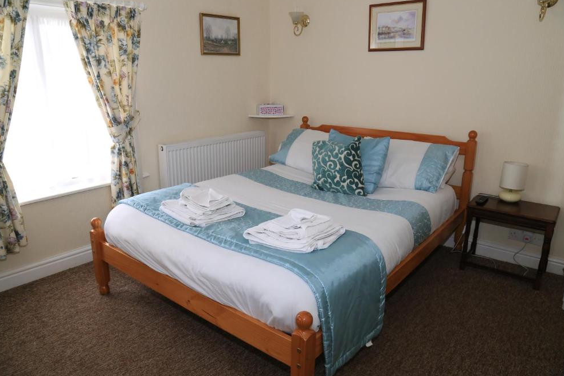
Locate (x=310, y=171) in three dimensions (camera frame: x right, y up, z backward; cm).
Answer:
(24, 14, -354)

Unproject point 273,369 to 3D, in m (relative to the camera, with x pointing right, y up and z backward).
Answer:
(-0.05, -0.92, -2.13)

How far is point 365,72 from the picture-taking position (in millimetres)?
3794

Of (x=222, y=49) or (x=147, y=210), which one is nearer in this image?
(x=147, y=210)

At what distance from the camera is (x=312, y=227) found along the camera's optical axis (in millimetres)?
2142

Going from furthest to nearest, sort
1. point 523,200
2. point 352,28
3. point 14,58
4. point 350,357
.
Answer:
1. point 352,28
2. point 523,200
3. point 14,58
4. point 350,357

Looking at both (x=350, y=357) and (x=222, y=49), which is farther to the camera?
(x=222, y=49)

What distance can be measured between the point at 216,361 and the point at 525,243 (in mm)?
2494

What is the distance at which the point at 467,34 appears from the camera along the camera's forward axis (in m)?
3.22

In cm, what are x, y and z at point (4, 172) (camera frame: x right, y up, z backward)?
(-177, 10, -266)

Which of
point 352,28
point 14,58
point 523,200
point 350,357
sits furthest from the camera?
point 352,28

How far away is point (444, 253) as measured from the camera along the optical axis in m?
3.49

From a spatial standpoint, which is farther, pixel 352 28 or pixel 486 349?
pixel 352 28

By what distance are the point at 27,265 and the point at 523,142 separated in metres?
3.70

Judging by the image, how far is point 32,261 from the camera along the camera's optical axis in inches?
118

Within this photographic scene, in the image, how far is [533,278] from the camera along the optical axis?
3038mm

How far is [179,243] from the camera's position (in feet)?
7.29

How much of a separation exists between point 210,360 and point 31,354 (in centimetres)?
97

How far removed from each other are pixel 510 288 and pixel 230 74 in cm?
299

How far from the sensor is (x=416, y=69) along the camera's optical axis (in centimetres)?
351

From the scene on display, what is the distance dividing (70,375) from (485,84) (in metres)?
3.31

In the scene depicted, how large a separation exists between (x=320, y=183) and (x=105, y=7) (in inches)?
77.7

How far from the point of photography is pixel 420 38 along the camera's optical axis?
3434 mm
